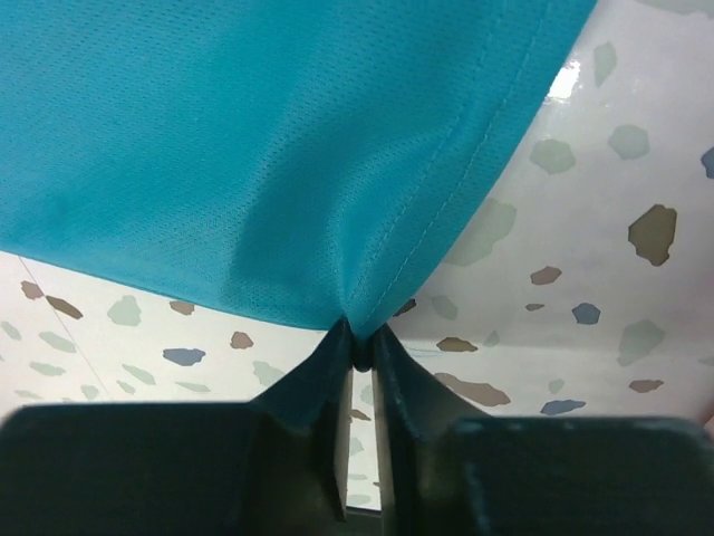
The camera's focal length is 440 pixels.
* **the spot at (108, 361) observed depth:** 18.8 cm.
* **sensor-to-spot at (275, 276) distance:** 13.3 cm.
* **closer one (the spot at (326, 203), the spot at (432, 413)):** The spot at (432, 413).
